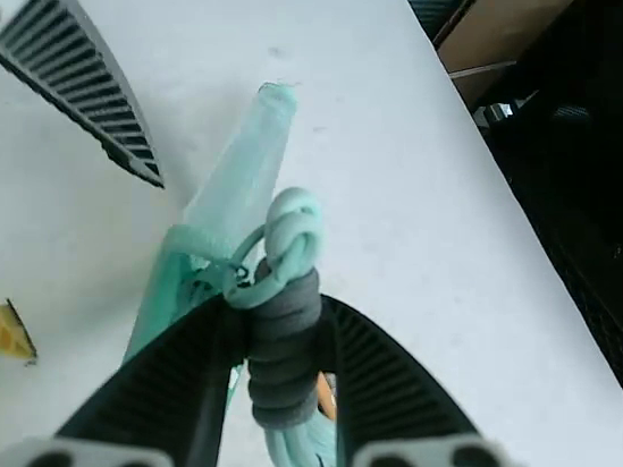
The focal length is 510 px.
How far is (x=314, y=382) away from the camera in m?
0.13

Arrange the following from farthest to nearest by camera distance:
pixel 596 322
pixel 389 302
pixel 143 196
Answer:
pixel 596 322 > pixel 389 302 > pixel 143 196

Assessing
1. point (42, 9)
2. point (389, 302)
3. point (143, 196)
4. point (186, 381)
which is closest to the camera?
point (186, 381)

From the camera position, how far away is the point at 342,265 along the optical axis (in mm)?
404

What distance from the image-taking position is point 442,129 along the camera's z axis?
52.4 cm

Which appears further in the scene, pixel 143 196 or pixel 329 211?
pixel 329 211

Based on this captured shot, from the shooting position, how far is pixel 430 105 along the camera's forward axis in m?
0.53

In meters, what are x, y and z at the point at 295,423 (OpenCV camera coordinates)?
(-0.004, 0.048, 0.129)

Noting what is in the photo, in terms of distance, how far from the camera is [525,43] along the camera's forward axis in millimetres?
1316

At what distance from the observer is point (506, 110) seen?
778 millimetres

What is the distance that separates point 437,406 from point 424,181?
411mm

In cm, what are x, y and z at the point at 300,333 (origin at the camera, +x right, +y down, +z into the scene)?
(-0.3, 2.3, 11.9)

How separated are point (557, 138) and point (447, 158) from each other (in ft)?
0.69

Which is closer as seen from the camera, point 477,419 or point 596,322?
point 477,419

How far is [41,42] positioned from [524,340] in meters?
0.45

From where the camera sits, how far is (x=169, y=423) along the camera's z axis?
0.281 feet

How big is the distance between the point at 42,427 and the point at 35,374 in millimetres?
28

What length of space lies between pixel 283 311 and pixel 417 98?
45.3 cm

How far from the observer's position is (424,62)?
0.55 meters

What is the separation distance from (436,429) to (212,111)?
1.160 feet

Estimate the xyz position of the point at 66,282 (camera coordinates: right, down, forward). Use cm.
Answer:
(-14.6, 2.9, 30.5)

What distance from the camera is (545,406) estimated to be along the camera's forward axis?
1.473 feet

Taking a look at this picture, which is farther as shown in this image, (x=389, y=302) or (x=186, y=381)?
(x=389, y=302)
